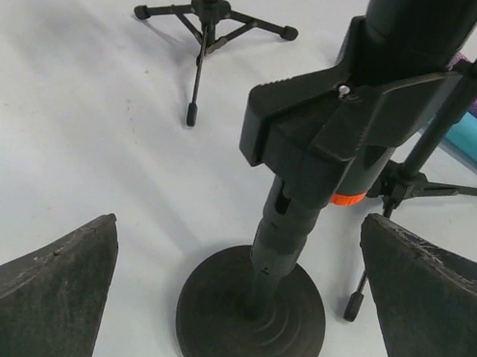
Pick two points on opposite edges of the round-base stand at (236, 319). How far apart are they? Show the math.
Actual span ≈ 10.7 cm
Endpoints: (180, 297), (318, 352)
Span in pixels = √((318 - 180)² + (352 - 297)²) = 149 px
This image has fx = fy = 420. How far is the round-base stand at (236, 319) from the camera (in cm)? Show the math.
Distance = focal length · actual span / span in pixels = 420 · 10.7 / 149 = 30.2 cm
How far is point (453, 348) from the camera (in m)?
0.084
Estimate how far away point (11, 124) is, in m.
0.395
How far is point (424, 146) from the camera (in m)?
0.312
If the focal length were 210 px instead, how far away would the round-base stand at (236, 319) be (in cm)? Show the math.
Distance = focal length · actual span / span in pixels = 210 · 10.7 / 149 = 15.1 cm
